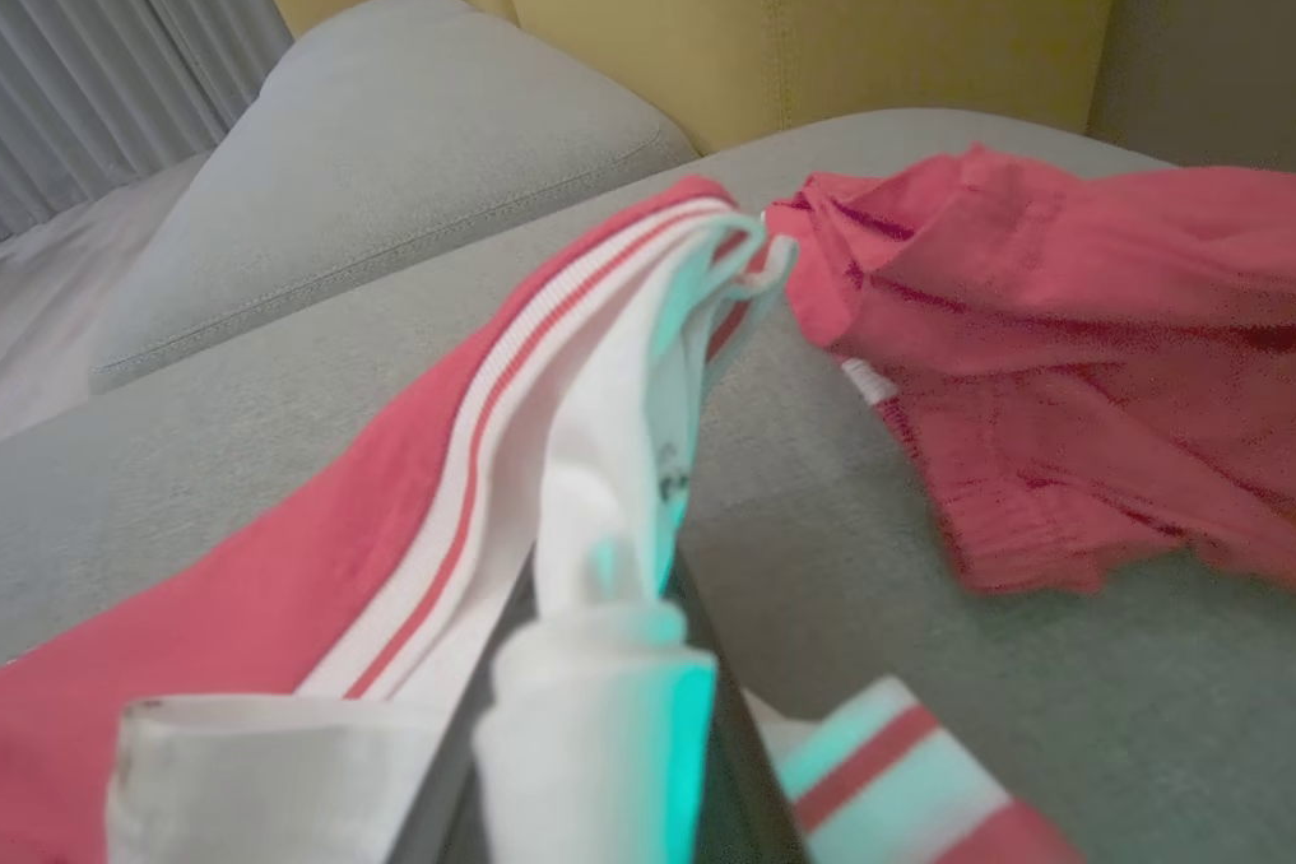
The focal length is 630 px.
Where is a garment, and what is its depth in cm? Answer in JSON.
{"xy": [1133, 330], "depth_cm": 10.8}
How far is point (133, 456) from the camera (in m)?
0.25
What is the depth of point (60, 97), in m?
2.72
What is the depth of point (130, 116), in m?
2.84
